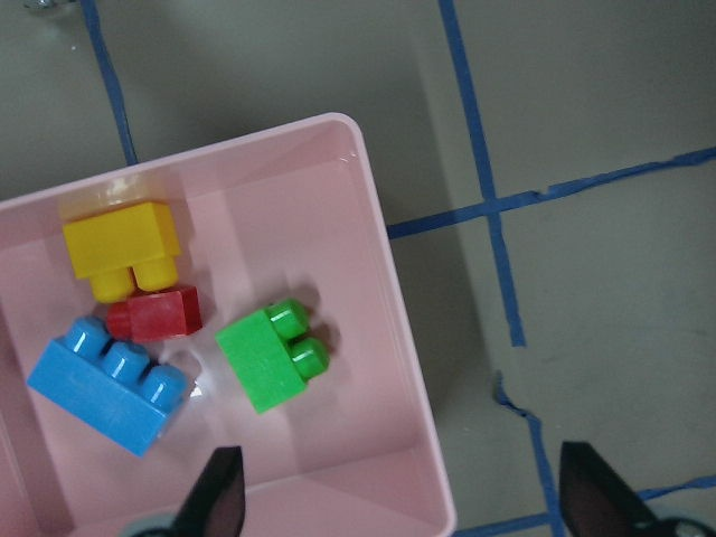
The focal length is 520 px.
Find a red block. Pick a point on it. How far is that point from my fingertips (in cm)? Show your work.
Where the fingertips would meet: pixel (398, 455), depth: about 16.0 cm
Red block: pixel (168, 313), depth: about 35.3 cm
Ahead = object depth - fingertip depth = 35.3 - 16.0 = 19.3 cm
Right of the fingertips: about -14.2 cm
Down from the fingertips: about -2.7 cm
Distance = sqrt(ahead^2 + right^2 + down^2) = sqrt(19.3^2 + (-14.2)^2 + (-2.7)^2) = 24.1 cm
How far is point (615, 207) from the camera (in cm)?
37.1
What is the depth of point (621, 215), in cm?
37.1
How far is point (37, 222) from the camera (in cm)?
32.3
